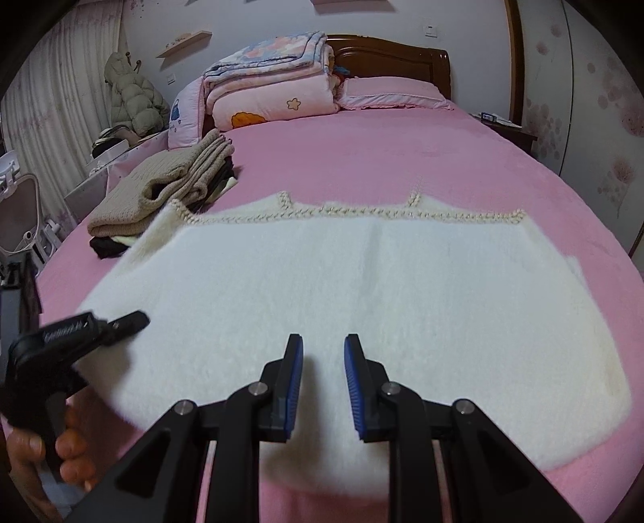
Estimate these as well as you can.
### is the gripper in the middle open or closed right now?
it's open, with a gap between the two jaws.

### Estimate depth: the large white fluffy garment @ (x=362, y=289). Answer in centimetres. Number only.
18.7

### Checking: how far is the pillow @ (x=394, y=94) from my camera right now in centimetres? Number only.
99.2

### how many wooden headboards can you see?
just one

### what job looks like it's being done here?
it looks like clothes are being folded on a bed.

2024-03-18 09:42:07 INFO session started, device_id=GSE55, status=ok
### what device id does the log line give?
the device id is GSE55.

